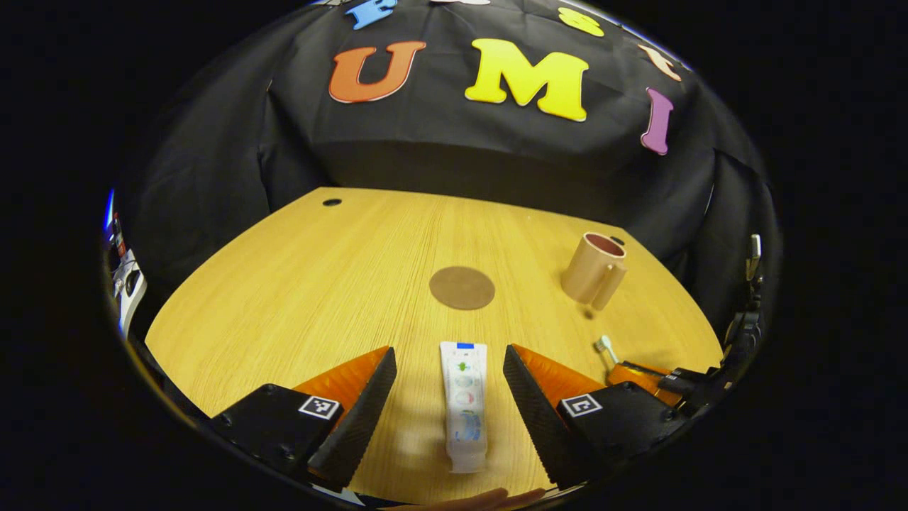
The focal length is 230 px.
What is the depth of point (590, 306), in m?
0.306
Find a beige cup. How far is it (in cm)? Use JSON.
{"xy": [594, 274], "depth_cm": 28.6}
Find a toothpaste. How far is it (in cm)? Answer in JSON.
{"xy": [462, 353], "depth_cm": 21.0}
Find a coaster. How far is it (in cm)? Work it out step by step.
Location: (462, 286)
Edge pixels: (429, 284), (494, 292)
Size in pixels = sqrt((494 - 429)**2 + (292 - 284)**2) = 65 px
True size ~ 9.3 cm
Depth = focal length * true size / size in pixels = 230 * 9.3 / 65 = 32.9 cm
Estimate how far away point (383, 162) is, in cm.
56.1
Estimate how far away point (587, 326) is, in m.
0.270
